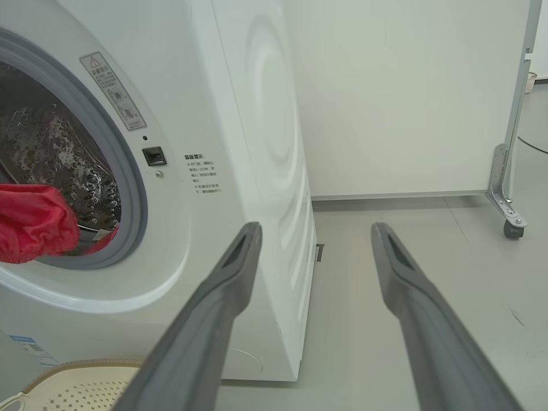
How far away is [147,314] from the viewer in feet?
1.46

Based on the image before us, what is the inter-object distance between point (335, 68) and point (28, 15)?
685mm

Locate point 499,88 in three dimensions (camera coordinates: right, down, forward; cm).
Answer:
(60.5, -31.8, 71.4)

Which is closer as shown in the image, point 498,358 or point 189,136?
point 189,136

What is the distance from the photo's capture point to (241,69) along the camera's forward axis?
1.119ft

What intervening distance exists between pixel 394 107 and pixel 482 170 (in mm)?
347

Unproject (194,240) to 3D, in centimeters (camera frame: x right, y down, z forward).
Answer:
(-9.8, 4.3, 35.0)

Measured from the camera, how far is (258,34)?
1.356ft

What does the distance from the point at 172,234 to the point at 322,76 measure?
2.160 feet

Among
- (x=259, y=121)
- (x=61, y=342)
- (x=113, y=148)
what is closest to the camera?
(x=113, y=148)

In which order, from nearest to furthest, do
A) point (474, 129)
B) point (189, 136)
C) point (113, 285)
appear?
point (189, 136) < point (113, 285) < point (474, 129)

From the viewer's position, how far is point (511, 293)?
0.57 m

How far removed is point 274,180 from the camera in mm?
448

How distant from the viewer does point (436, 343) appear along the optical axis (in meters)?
0.06

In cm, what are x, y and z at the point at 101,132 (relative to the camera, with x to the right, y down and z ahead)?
(-18.6, -7.8, 32.6)

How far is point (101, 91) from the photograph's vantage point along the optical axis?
30.9 centimetres

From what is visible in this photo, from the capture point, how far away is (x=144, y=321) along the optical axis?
17.90 inches

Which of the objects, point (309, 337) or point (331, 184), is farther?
point (331, 184)

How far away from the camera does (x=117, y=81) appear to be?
0.980 ft

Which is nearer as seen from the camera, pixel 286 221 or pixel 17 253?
pixel 17 253

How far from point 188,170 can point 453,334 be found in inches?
11.34

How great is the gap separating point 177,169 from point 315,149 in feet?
2.16

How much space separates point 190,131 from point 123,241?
8.12 inches
